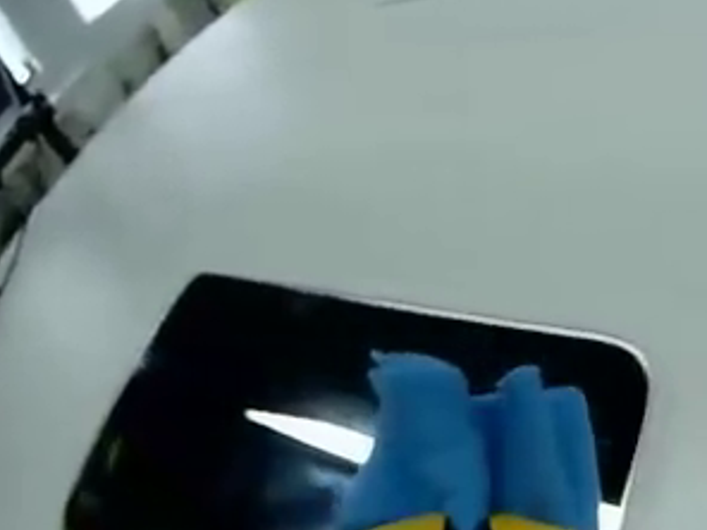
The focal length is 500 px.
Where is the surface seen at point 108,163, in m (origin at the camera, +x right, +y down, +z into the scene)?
(-0.290, -0.119, 0.534)

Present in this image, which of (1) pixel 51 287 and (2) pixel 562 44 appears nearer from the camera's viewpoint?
(2) pixel 562 44

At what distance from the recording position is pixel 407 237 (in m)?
0.212

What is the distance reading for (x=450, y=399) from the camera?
116mm

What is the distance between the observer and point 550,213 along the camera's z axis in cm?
18.4

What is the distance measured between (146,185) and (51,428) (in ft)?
0.740

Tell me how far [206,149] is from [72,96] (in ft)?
15.194

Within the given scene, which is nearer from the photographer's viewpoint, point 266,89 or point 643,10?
point 643,10

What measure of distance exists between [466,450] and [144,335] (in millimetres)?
212

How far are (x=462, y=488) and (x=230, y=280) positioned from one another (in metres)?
0.173

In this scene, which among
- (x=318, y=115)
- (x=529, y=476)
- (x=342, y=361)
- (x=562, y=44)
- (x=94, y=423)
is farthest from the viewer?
(x=318, y=115)

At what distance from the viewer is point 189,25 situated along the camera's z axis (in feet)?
13.047

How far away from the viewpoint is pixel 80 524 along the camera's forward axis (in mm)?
194

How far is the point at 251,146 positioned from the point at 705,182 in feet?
0.938

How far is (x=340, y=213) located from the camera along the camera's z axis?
24.5 cm

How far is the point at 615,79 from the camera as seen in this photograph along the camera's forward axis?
0.221 meters

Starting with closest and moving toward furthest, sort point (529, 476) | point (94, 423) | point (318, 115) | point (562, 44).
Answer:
point (529, 476), point (94, 423), point (562, 44), point (318, 115)

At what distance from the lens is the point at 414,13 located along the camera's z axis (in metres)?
0.397

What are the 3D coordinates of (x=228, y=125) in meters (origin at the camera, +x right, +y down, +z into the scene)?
(-0.107, -0.116, 0.403)

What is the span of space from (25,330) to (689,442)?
18.28 inches

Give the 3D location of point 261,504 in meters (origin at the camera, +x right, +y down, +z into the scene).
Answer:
(-0.034, 0.080, 0.156)

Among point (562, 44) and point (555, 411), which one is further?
point (562, 44)

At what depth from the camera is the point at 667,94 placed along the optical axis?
0.197m
